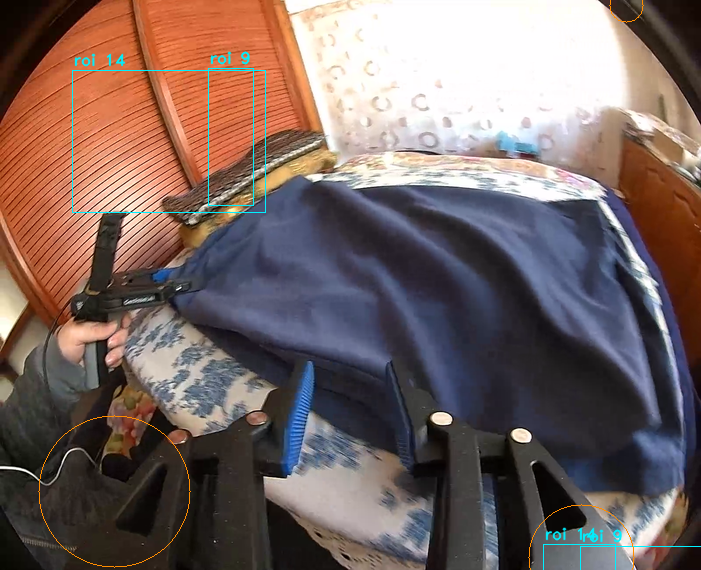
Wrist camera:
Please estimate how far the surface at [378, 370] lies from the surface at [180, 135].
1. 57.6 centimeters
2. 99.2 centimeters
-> 2.
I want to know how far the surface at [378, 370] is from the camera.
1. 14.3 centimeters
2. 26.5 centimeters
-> 1.
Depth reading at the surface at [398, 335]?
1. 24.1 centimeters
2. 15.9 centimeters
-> 2.
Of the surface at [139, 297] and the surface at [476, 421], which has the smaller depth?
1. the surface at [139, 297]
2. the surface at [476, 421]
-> 2.
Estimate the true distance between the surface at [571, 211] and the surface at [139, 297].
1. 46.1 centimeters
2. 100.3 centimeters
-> 1.
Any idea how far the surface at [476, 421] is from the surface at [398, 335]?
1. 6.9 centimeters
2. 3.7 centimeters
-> 1.
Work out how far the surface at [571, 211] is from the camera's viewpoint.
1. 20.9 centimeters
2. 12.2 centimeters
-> 1.
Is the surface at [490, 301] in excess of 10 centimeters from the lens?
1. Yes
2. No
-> 1.
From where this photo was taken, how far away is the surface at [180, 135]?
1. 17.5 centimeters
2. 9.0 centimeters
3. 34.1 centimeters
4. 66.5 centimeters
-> 4.
